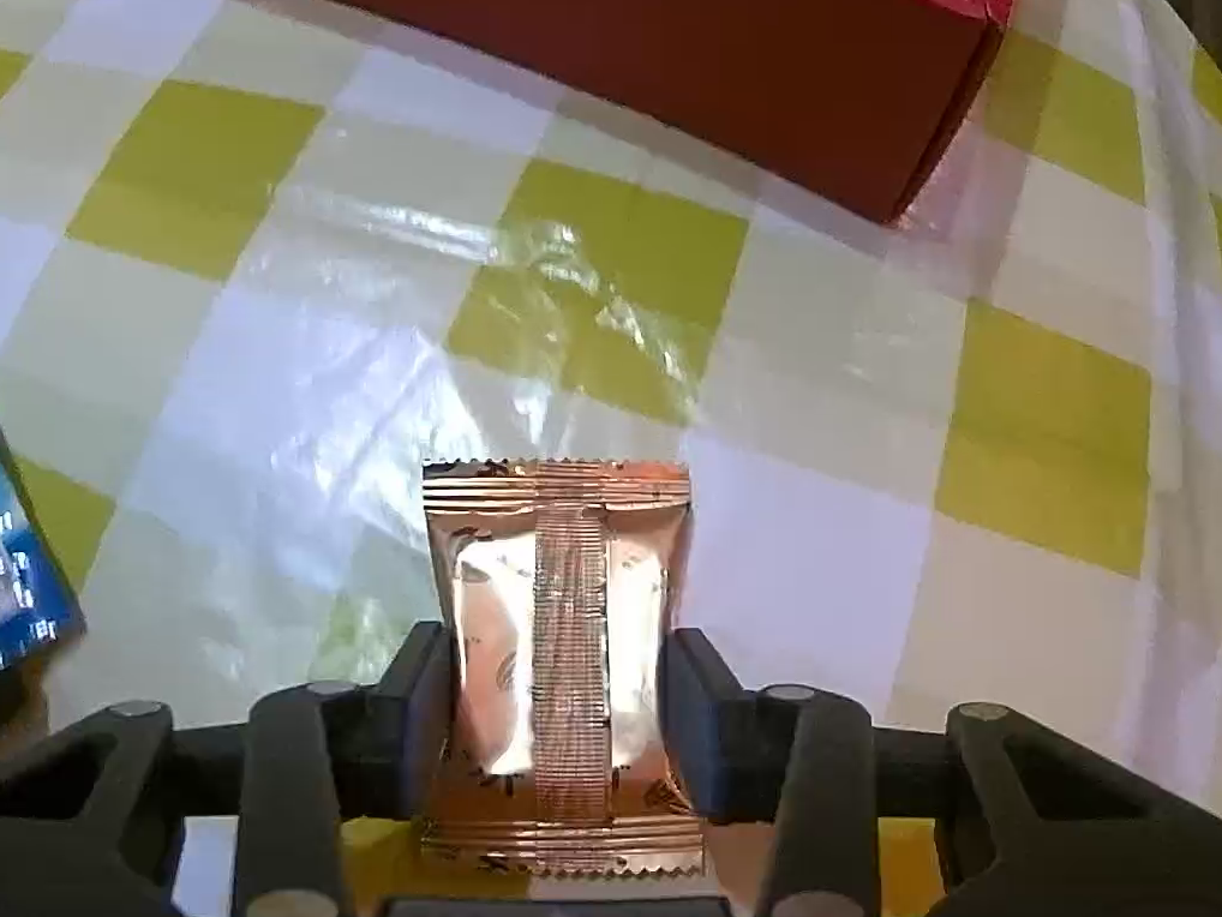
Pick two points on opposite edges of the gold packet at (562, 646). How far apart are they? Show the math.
True size ≈ 6.8 cm
Opposite edges: (562, 461), (563, 872)
Size in the image = √((563 − 562)² + (872 − 461)²) = 411 px
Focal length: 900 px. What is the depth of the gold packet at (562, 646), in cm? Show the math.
Distance from the camera = focal length × true size ÷ size in the image = 900 × 6.8 ÷ 411 = 14.9 cm
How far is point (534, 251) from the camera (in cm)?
19.6
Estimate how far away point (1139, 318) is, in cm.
19.0
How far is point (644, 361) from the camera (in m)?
0.186
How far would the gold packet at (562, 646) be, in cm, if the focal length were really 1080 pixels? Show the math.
Distance from the camera = focal length × true size ÷ size in the image = 1080 × 6.8 ÷ 411 = 17.9 cm
